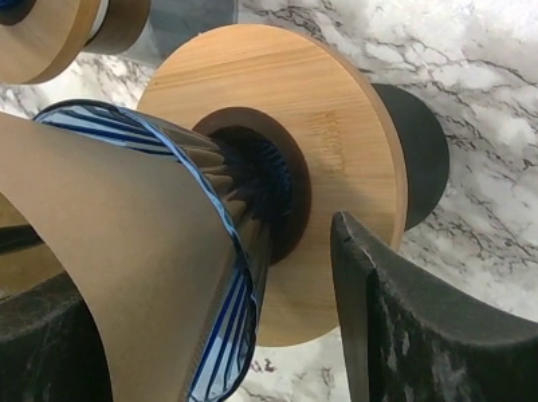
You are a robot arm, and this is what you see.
the round wooden collar @ (x=263, y=69) forward separation from the gripper tips along the gripper's pointing direction: 62 millimetres.
the round wooden collar @ (x=263, y=69) lateral offset from jaws: Right 4 millimetres.
camera-to-brown paper coffee filter @ (x=136, y=233) distance: 108 millimetres.
